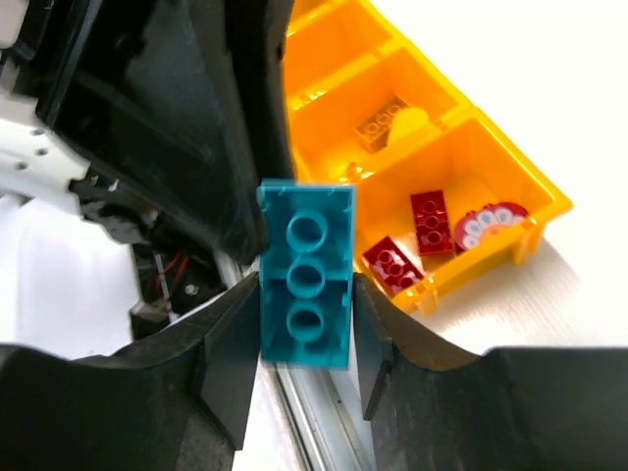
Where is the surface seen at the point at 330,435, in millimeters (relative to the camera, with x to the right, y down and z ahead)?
(7, 179, 338)

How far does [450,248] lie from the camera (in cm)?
33.9

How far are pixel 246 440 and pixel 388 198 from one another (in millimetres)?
256

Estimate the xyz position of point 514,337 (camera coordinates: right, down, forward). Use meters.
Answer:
(0.157, 0.085, 0.313)

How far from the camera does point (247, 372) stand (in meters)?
0.113

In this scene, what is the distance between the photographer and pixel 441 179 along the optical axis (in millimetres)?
372

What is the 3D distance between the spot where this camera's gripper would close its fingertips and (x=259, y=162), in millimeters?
51

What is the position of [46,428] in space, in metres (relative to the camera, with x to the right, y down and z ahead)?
(-0.027, 0.019, 0.037)

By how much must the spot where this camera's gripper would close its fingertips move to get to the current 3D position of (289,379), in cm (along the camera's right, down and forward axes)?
(-2.6, 12.2, 22.1)

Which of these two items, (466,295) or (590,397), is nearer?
(590,397)

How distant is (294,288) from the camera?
12.8cm

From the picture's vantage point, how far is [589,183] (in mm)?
345

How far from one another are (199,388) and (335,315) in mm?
68

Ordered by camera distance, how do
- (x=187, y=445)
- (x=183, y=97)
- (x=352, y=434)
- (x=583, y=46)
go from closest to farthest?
(x=187, y=445) → (x=183, y=97) → (x=352, y=434) → (x=583, y=46)

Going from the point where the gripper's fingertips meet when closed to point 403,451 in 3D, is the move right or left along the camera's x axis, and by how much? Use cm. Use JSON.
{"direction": "right", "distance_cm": 1.9}

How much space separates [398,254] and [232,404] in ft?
0.906

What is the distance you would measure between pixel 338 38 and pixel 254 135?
0.395 meters

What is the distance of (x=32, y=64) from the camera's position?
0.398ft

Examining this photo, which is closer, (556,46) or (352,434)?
(352,434)

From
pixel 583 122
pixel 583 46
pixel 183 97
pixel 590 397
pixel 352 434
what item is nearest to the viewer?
pixel 590 397

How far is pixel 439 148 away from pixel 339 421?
0.257 metres

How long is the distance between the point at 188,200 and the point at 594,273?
1.077 feet

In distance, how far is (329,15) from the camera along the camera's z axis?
1.498 feet

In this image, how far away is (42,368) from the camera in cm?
3.6

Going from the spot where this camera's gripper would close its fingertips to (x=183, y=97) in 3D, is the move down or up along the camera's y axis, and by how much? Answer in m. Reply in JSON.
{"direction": "up", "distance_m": 0.062}

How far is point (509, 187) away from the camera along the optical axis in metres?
0.326
